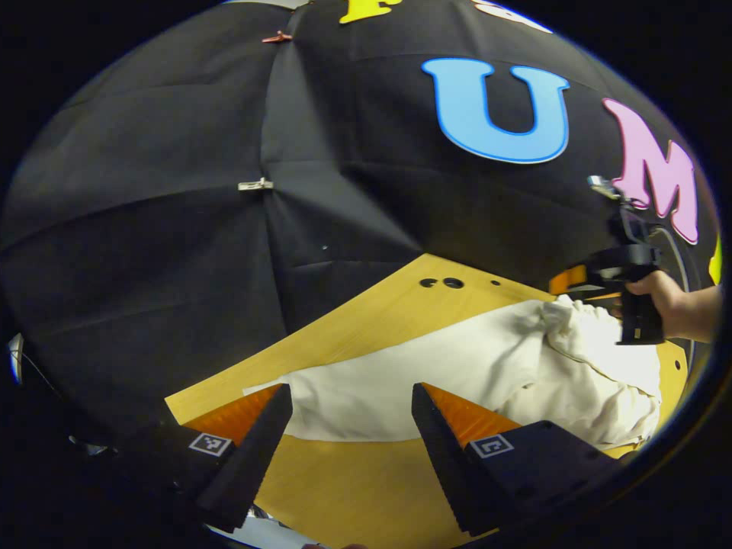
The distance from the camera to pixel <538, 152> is 13.7 in.
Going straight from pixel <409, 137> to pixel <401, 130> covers 1.2 in.
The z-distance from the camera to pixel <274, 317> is 27.9 in.
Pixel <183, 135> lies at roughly 15.3 in from the camera.
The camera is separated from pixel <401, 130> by 20.0 in.
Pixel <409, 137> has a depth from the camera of 20.1 in.
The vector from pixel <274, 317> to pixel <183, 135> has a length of 26.3 in.
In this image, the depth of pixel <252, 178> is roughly 22.2 in.
